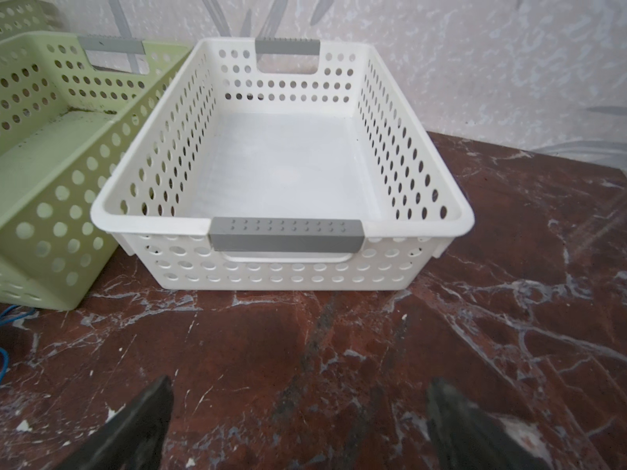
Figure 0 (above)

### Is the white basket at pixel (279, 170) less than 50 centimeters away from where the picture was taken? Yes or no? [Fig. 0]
Yes.

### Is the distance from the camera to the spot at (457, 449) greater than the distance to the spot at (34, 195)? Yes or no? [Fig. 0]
No.

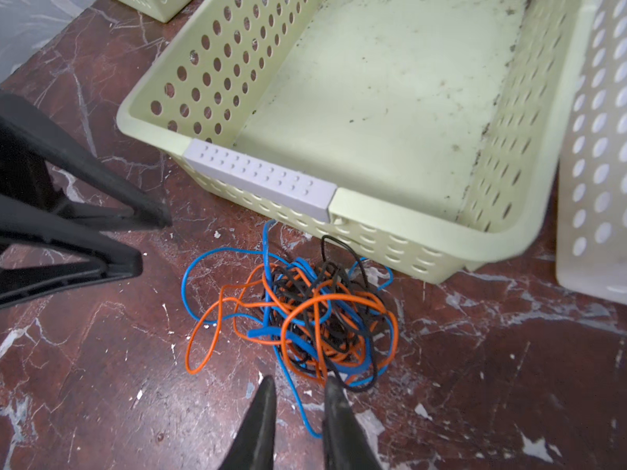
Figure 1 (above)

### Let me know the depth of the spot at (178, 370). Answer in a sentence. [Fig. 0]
It's roughly 16.5 centimeters from the lens.

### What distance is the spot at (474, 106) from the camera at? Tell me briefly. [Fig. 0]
38.8 centimeters.

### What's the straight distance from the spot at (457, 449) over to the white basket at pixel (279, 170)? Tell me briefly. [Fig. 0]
26.2 centimeters or so.

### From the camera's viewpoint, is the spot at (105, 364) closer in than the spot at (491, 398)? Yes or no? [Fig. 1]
No.

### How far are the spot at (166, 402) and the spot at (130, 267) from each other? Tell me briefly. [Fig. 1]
roughly 10.4 centimeters

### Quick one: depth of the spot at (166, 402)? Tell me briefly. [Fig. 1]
16.5 centimeters.

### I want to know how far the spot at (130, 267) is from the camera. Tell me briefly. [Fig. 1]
Maybe 11.2 centimeters.

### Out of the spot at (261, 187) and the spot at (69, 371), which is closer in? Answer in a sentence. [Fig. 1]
The spot at (261, 187) is closest.

